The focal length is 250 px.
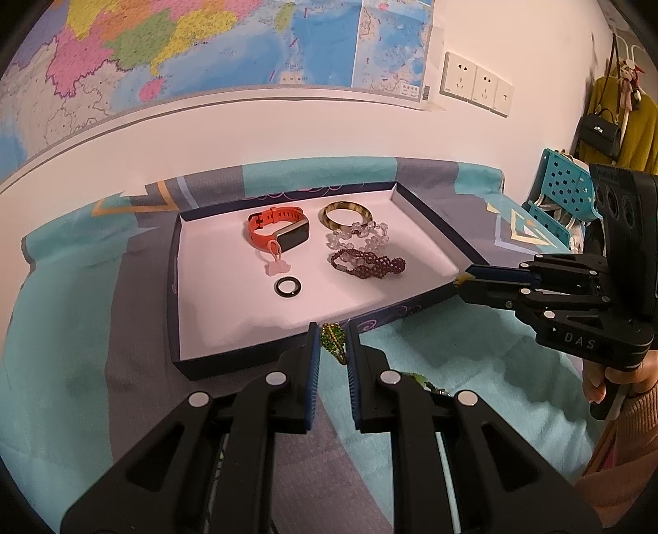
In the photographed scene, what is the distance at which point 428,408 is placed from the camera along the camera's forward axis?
0.062 metres

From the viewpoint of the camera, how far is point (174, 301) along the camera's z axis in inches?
6.62

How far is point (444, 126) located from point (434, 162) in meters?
0.077

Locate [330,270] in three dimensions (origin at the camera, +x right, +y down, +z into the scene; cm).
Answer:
(-0.1, 0.5, 24.3)

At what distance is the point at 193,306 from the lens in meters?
0.192

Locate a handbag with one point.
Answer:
[601,132]

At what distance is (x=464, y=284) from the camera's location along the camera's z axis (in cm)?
15.8

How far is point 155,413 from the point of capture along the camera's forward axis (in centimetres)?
12.2

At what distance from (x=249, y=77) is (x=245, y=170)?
131mm

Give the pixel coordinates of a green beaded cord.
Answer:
(334, 347)

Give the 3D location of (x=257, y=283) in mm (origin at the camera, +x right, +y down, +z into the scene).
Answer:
(-66, 17, 221)

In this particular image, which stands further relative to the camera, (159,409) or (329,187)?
(329,187)

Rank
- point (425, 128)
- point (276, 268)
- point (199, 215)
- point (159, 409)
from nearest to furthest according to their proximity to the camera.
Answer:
1. point (159, 409)
2. point (276, 268)
3. point (199, 215)
4. point (425, 128)

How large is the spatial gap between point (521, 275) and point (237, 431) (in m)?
0.187

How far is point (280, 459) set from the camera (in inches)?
4.72

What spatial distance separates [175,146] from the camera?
26.1 cm

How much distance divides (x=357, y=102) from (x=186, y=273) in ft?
1.067

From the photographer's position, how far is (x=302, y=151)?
342mm

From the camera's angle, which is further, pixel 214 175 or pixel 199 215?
pixel 214 175
